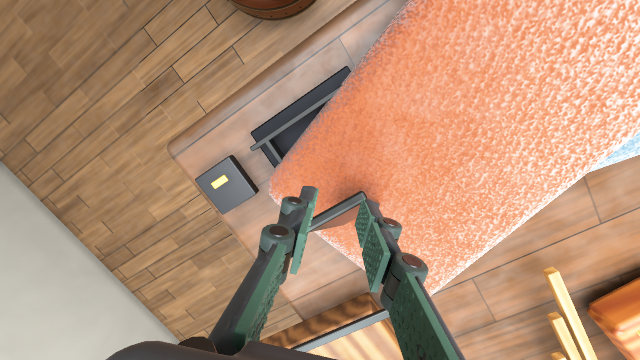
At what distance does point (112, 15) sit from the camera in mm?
1016

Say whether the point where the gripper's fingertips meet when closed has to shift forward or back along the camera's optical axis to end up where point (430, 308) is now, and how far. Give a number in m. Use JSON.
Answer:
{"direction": "back", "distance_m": 0.083}

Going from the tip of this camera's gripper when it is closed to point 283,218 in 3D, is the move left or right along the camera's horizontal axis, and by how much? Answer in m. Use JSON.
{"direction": "left", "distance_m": 0.034}

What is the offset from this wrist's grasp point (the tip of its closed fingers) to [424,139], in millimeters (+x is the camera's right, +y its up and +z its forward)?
(124, 80, 140)

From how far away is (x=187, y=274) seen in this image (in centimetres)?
139.9

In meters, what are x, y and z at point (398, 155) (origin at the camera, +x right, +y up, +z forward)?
(0.105, 0.033, 0.316)

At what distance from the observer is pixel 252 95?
1.224 feet

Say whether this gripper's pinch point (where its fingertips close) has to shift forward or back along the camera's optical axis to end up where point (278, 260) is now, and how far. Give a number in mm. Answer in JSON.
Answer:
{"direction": "back", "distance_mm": 76}

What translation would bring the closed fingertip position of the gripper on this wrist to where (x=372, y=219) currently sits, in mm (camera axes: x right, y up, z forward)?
(22, 2, -15)

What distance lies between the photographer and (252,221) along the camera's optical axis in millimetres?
439

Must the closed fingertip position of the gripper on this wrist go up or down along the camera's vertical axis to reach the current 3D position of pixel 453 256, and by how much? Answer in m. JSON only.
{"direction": "down", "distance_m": 0.087}

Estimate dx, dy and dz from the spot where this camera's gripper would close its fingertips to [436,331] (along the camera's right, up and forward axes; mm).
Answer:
(25, -21, -92)

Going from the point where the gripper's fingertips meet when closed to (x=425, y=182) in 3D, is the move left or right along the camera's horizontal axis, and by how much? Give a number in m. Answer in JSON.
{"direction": "right", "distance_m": 0.133}

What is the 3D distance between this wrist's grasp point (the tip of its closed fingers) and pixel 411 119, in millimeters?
200

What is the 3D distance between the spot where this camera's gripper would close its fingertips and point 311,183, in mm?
171

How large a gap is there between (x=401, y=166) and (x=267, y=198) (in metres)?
0.235

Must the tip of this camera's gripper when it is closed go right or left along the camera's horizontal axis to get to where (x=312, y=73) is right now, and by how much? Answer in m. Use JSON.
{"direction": "left", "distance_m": 0.024}

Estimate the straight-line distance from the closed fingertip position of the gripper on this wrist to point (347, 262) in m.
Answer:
0.315

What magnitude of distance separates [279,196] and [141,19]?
120.4 centimetres

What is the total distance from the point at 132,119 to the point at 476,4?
4.596ft
